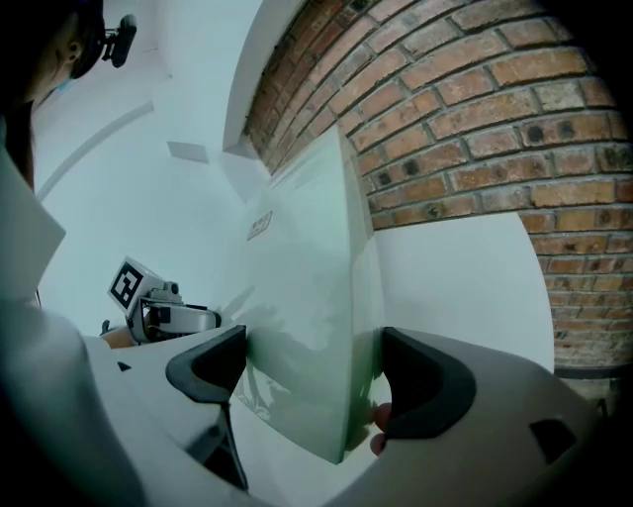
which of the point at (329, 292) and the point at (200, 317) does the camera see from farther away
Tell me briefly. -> The point at (200, 317) is the more distant one.
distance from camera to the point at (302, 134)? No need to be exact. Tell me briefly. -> The point at (302, 134) sits about 0.43 meters away.
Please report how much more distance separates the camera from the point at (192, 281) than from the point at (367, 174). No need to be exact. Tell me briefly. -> Estimated 0.19 meters.
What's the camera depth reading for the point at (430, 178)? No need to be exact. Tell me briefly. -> Close to 0.27 meters.
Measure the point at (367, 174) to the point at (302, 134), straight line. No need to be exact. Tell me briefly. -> 0.27 meters
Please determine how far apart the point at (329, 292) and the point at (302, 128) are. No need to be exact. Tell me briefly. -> approx 0.55 meters
